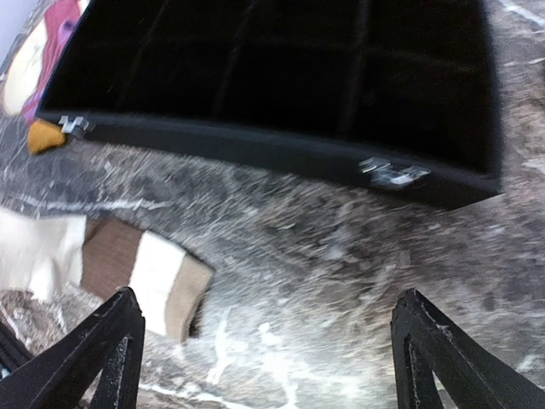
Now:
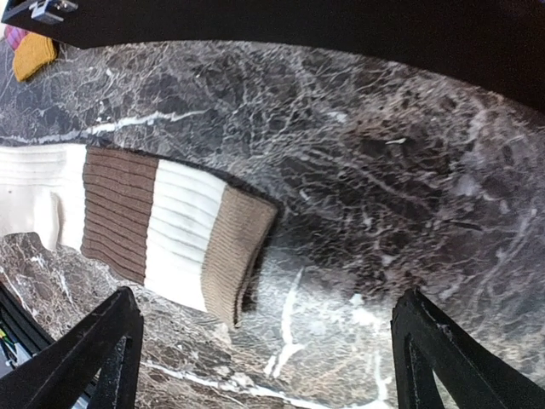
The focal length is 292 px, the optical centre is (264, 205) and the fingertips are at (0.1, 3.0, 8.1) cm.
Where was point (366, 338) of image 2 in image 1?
[272, 355]
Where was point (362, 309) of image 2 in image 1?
[268, 334]
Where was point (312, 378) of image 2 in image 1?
[239, 385]
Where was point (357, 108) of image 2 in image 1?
[261, 207]
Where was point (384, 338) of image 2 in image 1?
[286, 355]
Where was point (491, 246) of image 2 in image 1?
[356, 292]
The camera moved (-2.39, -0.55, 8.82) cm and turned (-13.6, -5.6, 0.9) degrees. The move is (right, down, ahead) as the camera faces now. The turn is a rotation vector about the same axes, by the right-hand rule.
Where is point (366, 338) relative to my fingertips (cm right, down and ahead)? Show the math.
Same point in image 1: (272, 355)
Lens distortion: too large to triangulate
Depth by eye ≈ 13.3 cm
Right of the camera ≈ 5.3 cm
Down from the camera ≈ 6.8 cm
From the fingertips = (right, down, depth) - fingertips = (5.3, 6.8, 13.3) - (0.1, 3.0, 8.1) = (5.2, 3.8, 5.2) cm
Between the fingers? no
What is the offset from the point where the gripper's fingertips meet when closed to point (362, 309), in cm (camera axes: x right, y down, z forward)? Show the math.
Same point in image 1: (268, 334)
Lens distortion: too large to triangulate
Depth by eye ≈ 13.3 cm
Right of the camera ≈ 4.9 cm
Down from the camera ≈ 5.2 cm
From the fingertips = (right, down, depth) - fingertips = (4.9, 5.2, 13.3) - (0.1, 3.0, 8.1) = (4.8, 2.2, 5.2) cm
Between the fingers? no
